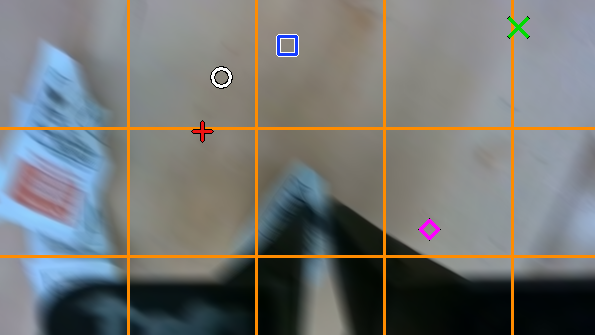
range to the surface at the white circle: 104 millimeters.
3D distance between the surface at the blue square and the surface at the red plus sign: 42 millimeters.
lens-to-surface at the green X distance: 102 millimeters.
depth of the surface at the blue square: 102 millimeters.
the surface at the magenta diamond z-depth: 113 millimeters.
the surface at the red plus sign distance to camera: 107 millimeters.
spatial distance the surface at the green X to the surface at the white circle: 102 millimeters.
